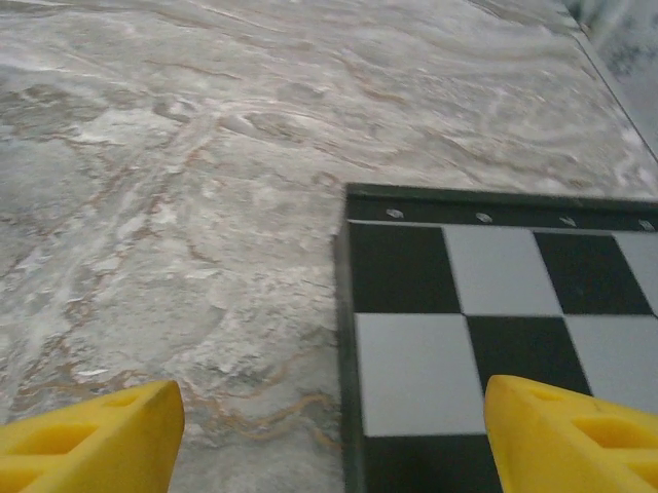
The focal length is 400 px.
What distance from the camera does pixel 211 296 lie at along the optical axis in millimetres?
181

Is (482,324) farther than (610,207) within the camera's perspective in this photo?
No

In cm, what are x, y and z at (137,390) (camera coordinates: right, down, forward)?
(-4.1, 3.1, 8.5)

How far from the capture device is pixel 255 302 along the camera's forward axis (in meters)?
0.183

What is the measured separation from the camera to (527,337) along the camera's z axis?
0.144 meters

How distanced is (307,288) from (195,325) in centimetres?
5.2

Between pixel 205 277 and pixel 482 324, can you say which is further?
pixel 205 277

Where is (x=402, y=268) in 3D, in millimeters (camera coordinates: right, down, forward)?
(27, 9, 155)

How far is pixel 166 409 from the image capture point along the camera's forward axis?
0.283 feet

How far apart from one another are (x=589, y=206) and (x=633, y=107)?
0.627ft

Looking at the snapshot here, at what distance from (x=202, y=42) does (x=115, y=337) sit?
0.220 meters

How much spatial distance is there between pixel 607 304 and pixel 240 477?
0.154m

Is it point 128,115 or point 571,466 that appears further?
point 128,115

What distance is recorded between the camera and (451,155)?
0.254m

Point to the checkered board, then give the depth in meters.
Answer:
(494, 329), 0.144 meters

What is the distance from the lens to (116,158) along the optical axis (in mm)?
218

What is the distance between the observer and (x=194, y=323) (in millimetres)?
174

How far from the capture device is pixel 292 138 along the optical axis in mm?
244
